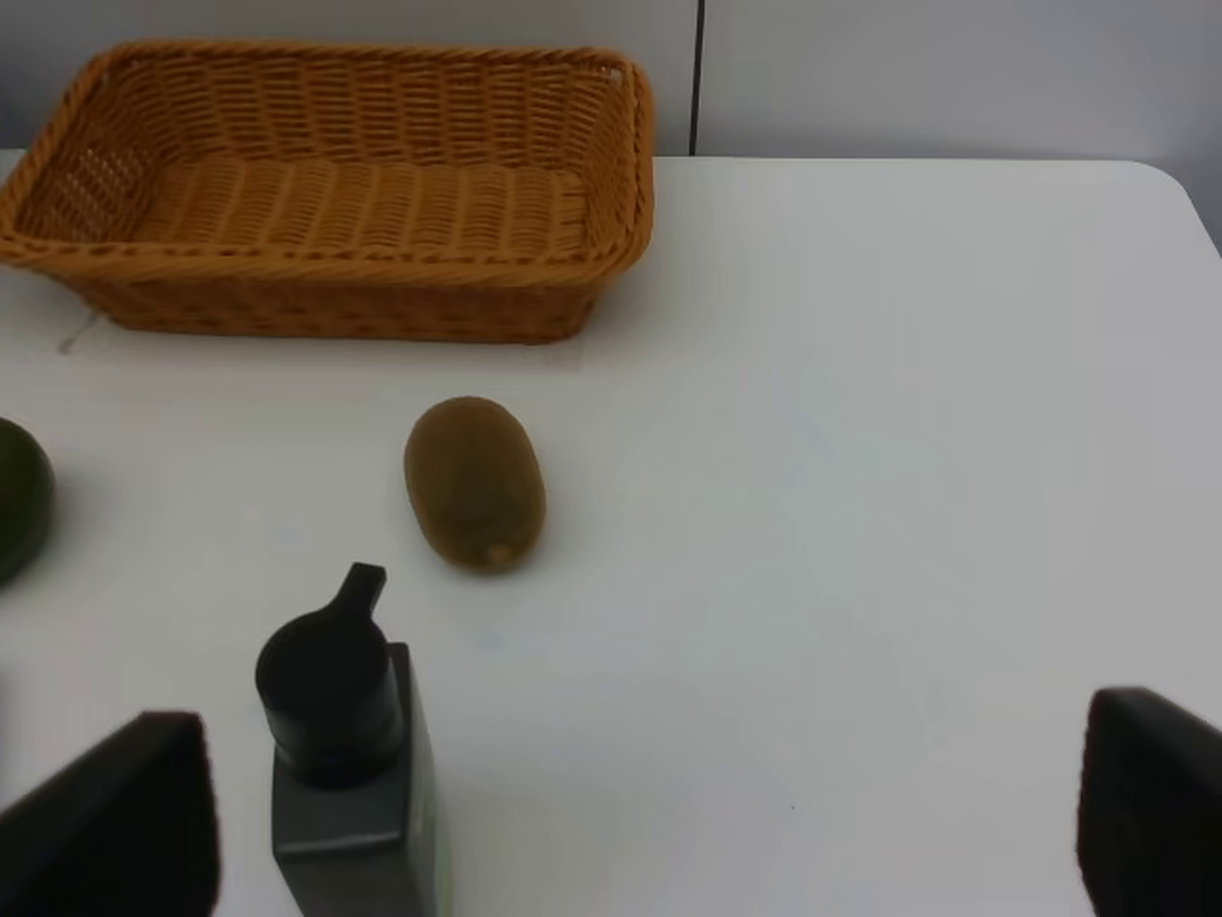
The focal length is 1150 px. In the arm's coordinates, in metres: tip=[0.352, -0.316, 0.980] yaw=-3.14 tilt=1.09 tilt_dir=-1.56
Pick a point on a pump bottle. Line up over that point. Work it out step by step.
Pump bottle: pixel (348, 767)
Going straight down, the gripper lands: below the image
Offset right in the image ≈ -0.069 m
Offset up in the image ≈ 0.068 m
Image right, in the arm's axes = (cos(yaw), sin(yaw)) = (cos(-3.14), sin(-3.14)) = (-1.000, -0.002)
Image up, in the arm's axes = (-sin(yaw), cos(yaw)) = (0.002, -1.000)
Move = offset right × image right + offset up × image up = -0.069 × (-1.000, -0.002) + 0.068 × (0.002, -1.000) = (0.069, -0.068) m
Target = tip + move = (0.352, -0.316) + (0.069, -0.068) = (0.421, -0.384) m
Distance to move = √(0.069² + (-0.068)²) = 0.097 m
Already lined up (within 0.02 m)? 0.097 ≥ 0.02, so no
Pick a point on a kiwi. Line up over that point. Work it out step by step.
Kiwi: pixel (474, 484)
Going straight down, the gripper lands: below the image
Offset right in the image ≈ -0.060 m
Offset up in the image ≈ 0.226 m
Image right, in the arm's axes = (cos(yaw), sin(yaw)) = (cos(-3.14), sin(-3.14)) = (-1.000, -0.002)
Image up, in the arm's axes = (-sin(yaw), cos(yaw)) = (0.002, -1.000)
Move = offset right × image right + offset up × image up = -0.060 × (-1.000, -0.002) + 0.226 × (0.002, -1.000) = (0.060, -0.226) m
Target = tip + move = (0.352, -0.316) + (0.060, -0.226) = (0.412, -0.542) m
Distance to move = √(0.060² + (-0.226)²) = 0.234 m
Already lined up (within 0.02 m)? 0.234 ≥ 0.02, so no
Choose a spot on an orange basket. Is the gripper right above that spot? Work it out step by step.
Orange basket: pixel (346, 295)
Going straight down, the gripper lands: below the image
Offset right in the image ≈ -0.125 m
Offset up in the image ≈ 0.341 m
Image right, in the arm's axes = (cos(yaw), sin(yaw)) = (cos(-3.14), sin(-3.14)) = (-1.000, -0.002)
Image up, in the arm's axes = (-sin(yaw), cos(yaw)) = (0.002, -1.000)
Move = offset right × image right + offset up × image up = -0.125 × (-1.000, -0.002) + 0.341 × (0.002, -1.000) = (0.126, -0.341) m
Target = tip + move = (0.352, -0.316) + (0.126, -0.341) = (0.478, -0.657) m
Distance to move = √(0.126² + (-0.341)²) = 0.364 m
Lined up (within 0.02 m)? 0.364 ≥ 0.02, so no
